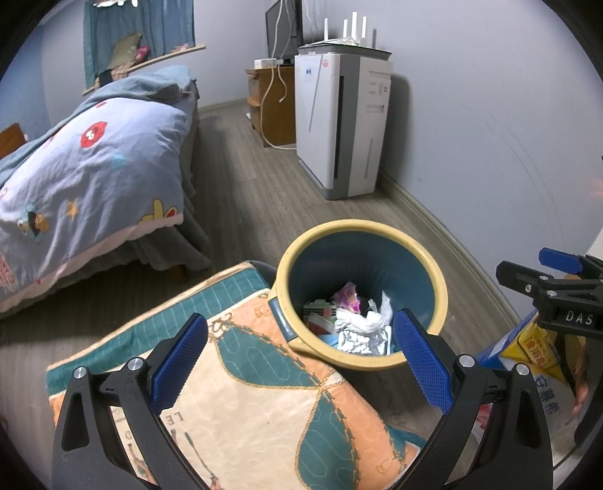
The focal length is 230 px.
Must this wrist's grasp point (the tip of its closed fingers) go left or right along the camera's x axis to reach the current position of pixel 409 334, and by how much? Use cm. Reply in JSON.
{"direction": "right", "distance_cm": 4.8}

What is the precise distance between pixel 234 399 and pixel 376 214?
78.4 centimetres

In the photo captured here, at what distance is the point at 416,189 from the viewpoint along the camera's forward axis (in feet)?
2.534

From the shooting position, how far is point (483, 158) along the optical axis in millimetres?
456

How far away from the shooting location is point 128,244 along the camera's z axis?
0.432 meters

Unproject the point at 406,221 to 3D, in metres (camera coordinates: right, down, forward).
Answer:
(0.402, -0.108, 0.825)

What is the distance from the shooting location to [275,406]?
230 mm

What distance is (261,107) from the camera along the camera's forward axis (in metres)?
1.107

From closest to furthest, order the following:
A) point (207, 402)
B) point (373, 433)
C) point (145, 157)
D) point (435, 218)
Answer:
point (373, 433) < point (207, 402) < point (145, 157) < point (435, 218)

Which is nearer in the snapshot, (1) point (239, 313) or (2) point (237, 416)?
(2) point (237, 416)

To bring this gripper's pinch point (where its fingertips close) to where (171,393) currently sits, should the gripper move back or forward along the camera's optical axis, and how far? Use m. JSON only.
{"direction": "back", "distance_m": 0.067}

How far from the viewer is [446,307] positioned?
0.905 ft

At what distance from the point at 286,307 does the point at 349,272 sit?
21.8cm

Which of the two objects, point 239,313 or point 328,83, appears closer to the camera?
point 239,313

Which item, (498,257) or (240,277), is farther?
(498,257)

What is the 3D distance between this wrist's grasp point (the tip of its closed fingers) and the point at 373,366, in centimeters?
16.5

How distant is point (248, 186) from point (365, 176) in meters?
0.504

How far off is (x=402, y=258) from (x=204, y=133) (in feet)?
6.006

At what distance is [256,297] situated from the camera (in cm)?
33.0

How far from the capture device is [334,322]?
431mm

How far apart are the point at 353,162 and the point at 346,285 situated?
0.519 m

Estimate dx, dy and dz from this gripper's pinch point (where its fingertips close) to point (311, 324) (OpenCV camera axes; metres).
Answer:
(0.018, 0.110, 0.301)

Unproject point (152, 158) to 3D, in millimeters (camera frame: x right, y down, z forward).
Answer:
(-262, -159, 322)

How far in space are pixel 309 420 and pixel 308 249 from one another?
0.856ft

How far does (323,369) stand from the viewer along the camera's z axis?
0.259 meters

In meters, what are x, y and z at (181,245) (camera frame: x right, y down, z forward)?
(-0.294, -0.010, 0.517)

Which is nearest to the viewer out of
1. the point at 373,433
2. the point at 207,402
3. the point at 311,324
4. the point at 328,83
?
the point at 373,433
